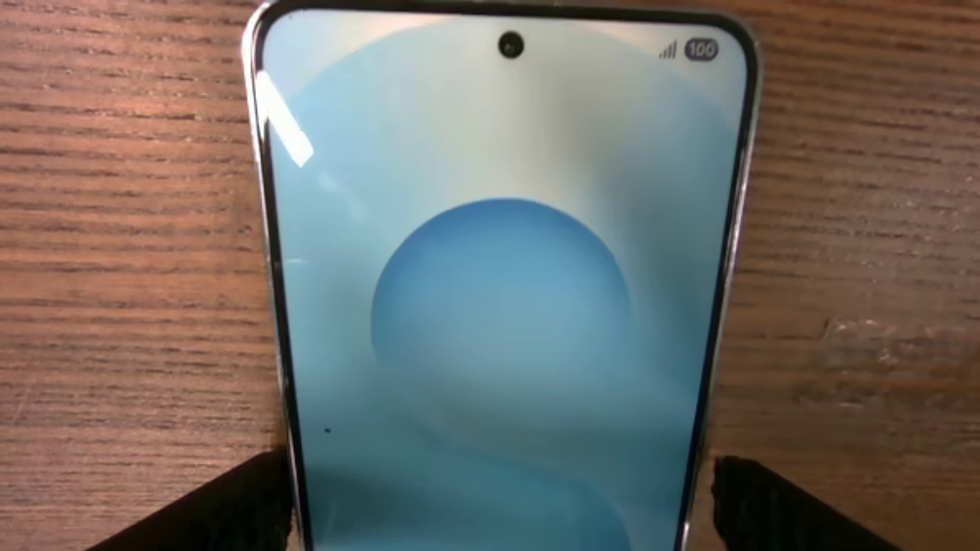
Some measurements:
jaws-to-phone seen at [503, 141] translation (cm; use signs: + is right and up and forward): -0.1, 5.8, 1.3
